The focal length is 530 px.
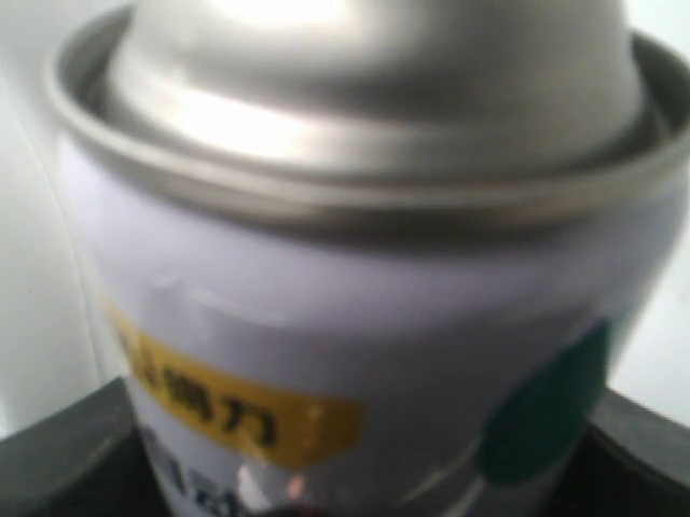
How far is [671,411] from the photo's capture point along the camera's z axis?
16.2cm

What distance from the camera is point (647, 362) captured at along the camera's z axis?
0.554 ft

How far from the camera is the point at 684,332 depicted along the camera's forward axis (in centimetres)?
16.2

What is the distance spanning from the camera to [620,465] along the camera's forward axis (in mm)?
73

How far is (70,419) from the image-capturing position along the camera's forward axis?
0.076 m

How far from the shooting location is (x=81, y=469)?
0.224 feet

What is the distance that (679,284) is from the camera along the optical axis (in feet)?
0.538
